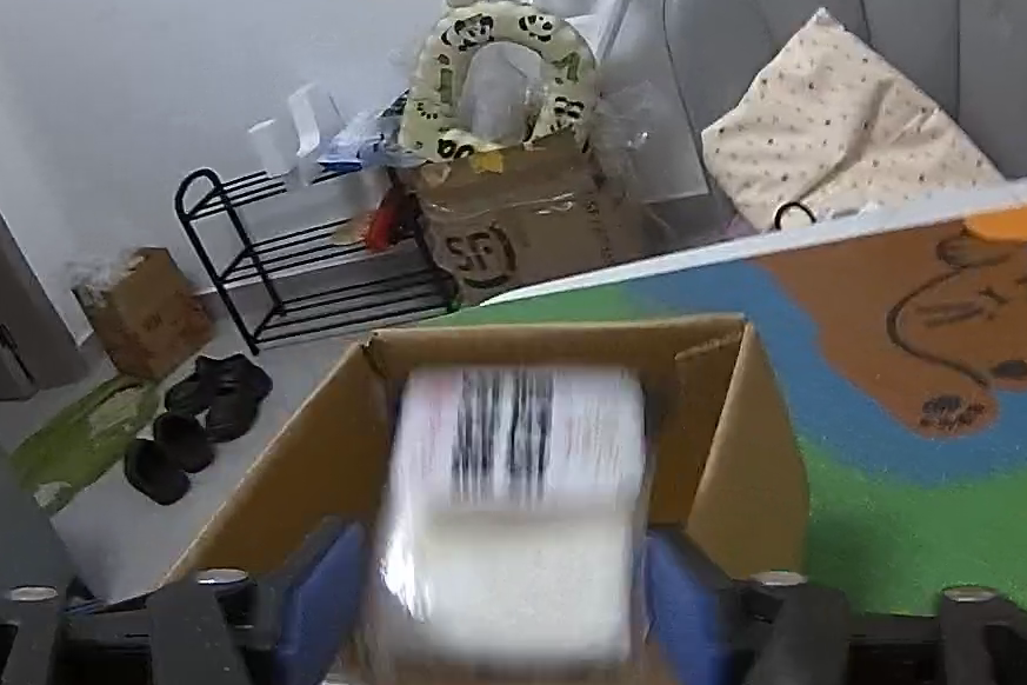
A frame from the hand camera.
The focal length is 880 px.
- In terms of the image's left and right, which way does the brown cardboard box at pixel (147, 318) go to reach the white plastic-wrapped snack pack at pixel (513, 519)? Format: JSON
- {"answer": "right"}
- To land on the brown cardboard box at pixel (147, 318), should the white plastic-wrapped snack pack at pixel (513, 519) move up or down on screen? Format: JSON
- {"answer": "up"}
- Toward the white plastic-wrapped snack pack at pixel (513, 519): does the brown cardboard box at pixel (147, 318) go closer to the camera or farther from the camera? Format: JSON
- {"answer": "closer"}
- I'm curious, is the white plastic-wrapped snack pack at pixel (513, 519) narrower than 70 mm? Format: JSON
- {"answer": true}
